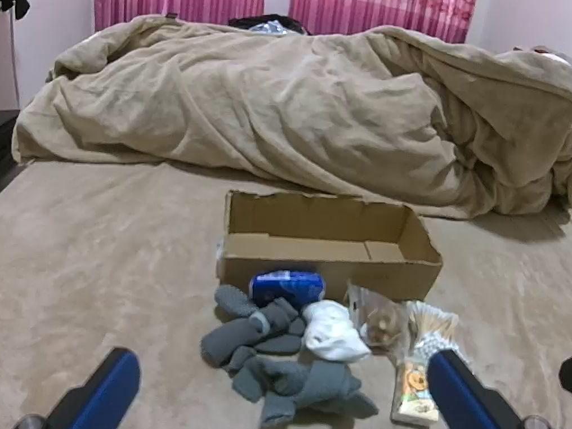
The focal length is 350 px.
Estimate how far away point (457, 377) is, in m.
0.092
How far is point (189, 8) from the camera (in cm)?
209.2
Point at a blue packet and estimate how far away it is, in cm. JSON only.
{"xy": [298, 286], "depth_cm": 34.0}
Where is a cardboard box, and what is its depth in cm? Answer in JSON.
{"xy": [375, 246], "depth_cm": 48.1}
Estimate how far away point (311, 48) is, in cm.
69.1
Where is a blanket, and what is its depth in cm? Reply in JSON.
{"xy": [463, 132], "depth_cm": 54.7}
